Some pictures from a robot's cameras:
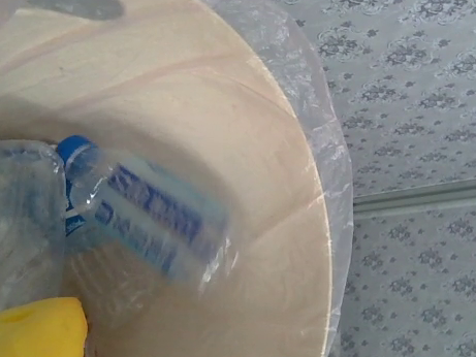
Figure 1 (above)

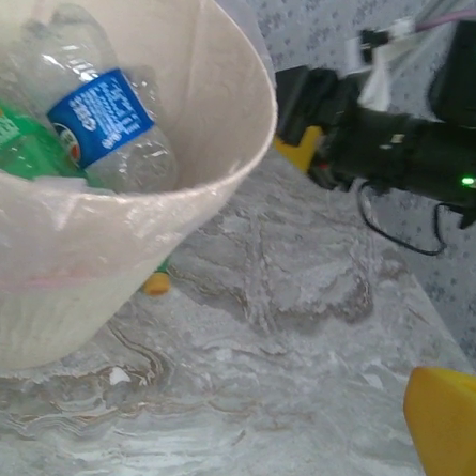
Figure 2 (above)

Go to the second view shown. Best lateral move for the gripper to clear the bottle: right.
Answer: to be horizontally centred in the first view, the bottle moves right.
